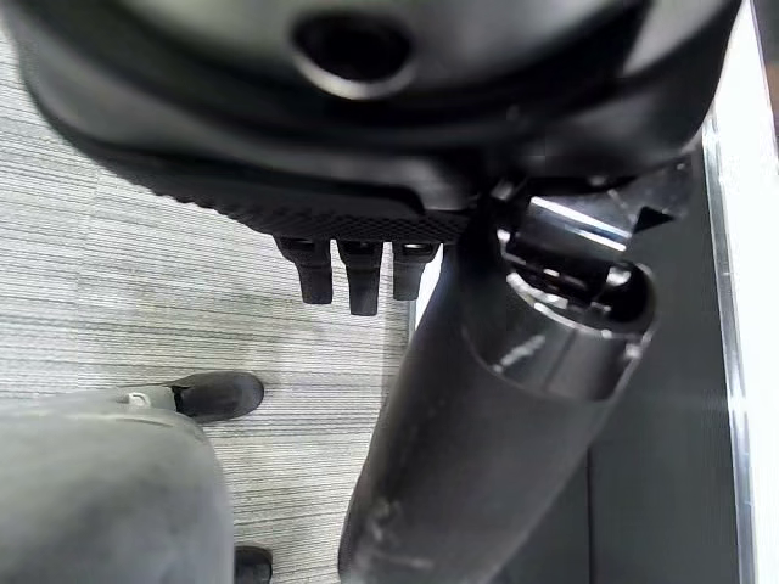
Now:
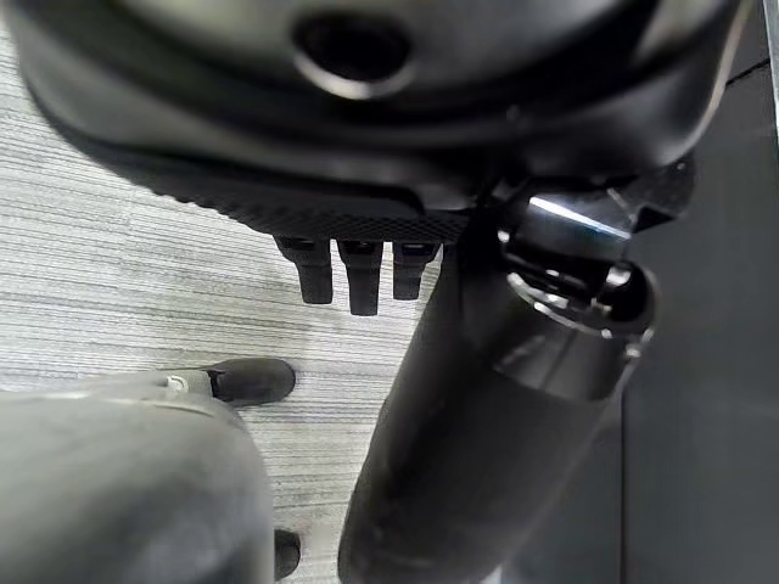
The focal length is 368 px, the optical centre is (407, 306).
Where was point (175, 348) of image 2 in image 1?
[137, 364]
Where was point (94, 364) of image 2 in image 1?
[50, 382]
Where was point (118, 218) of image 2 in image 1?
[75, 232]
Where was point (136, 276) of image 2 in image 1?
[95, 291]
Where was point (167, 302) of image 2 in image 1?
[127, 317]
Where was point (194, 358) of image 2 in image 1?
[156, 374]
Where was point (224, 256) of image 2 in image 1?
[188, 269]
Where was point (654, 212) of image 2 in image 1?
on the gripper
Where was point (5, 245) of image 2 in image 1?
out of view
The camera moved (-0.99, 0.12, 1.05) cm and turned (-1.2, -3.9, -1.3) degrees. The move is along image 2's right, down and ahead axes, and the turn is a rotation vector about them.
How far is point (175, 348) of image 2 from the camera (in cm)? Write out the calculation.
Same point in image 1: (137, 364)
Lens distortion: small
Without the rotation = (137, 364) rotated by (1.2, 3.9, 1.3) degrees = (173, 348)
Parallax in x = 173 - 175 = -2 px, too small to triangulate
Estimated depth ≈ 53.7 cm
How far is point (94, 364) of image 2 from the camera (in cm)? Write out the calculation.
Same point in image 1: (50, 382)
Lens distortion: small
Without the rotation = (50, 382) rotated by (1.2, 3.9, 1.3) degrees = (95, 362)
Parallax in y = 362 - 364 = -2 px, too small to triangulate
Estimated depth ≈ 50.1 cm
